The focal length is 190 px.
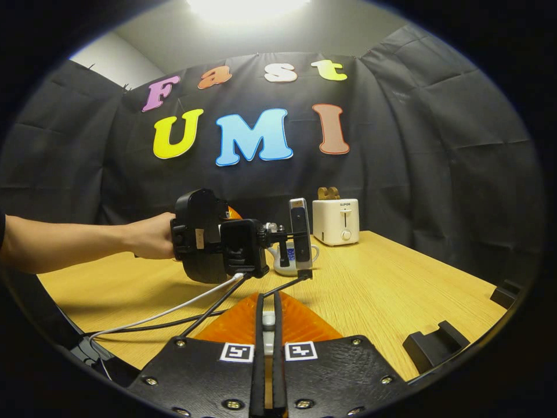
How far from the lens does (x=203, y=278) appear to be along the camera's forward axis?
20.4cm

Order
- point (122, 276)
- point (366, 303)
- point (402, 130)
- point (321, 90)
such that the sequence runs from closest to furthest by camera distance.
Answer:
point (366, 303), point (122, 276), point (402, 130), point (321, 90)

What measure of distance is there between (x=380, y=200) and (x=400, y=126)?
0.432 m

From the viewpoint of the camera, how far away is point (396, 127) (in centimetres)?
67.7

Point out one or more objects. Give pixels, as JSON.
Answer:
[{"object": "lid", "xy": [268, 320]}]

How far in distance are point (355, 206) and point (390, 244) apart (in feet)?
0.633

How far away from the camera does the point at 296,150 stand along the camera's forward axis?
30.73 inches

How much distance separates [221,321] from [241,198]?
2.386 feet

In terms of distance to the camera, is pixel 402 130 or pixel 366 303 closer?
pixel 366 303

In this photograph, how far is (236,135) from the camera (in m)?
0.780

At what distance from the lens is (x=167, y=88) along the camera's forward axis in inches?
30.53

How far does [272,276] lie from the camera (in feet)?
1.218

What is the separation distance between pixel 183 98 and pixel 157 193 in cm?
64.9

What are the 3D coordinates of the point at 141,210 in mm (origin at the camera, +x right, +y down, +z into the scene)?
(-686, 3, 742)

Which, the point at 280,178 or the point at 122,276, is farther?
the point at 280,178

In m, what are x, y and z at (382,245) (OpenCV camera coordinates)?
(0.340, 0.130, 0.524)

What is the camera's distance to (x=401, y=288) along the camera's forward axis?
24.2cm

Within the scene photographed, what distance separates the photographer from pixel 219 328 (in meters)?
0.082
